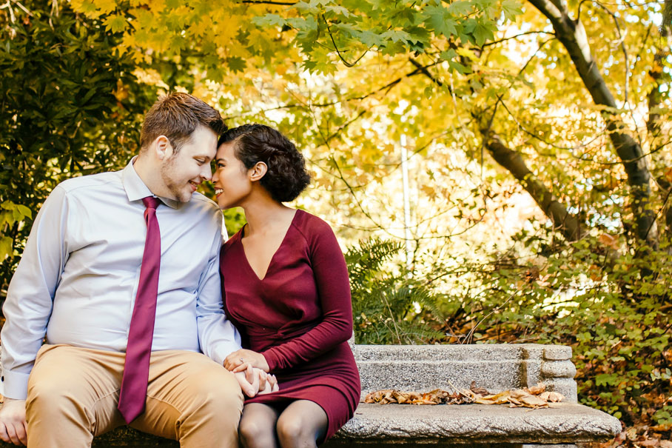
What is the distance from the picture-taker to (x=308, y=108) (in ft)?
20.6

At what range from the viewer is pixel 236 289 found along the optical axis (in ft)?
11.7

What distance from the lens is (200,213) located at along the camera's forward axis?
141 inches

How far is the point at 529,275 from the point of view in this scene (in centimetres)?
618

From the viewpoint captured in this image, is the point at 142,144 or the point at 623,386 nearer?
the point at 142,144

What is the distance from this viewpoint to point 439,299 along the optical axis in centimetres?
589

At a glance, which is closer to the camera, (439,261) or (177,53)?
(177,53)

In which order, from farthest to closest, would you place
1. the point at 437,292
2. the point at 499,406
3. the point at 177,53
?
the point at 437,292 > the point at 177,53 > the point at 499,406

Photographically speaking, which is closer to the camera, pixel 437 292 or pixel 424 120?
pixel 437 292

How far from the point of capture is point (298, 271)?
348 cm

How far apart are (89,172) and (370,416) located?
2.88 meters

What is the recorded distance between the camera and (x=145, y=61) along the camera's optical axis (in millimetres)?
5795

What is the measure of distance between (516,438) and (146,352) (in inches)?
52.0

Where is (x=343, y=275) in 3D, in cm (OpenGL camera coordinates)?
(2, -18, -348)

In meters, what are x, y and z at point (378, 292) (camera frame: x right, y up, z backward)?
(0.23, -0.37, -5.49)

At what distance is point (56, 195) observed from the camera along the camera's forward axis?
3.36 metres

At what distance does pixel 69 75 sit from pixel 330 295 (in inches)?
98.9

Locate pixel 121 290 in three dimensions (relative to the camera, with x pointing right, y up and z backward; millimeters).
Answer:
(-749, -232, -3344)

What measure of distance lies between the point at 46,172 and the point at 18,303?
2.34 meters

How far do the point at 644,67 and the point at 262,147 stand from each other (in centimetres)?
476

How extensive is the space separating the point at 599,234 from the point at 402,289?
1.75m

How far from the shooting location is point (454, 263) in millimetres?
6526

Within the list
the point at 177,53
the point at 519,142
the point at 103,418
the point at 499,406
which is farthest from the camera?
the point at 519,142
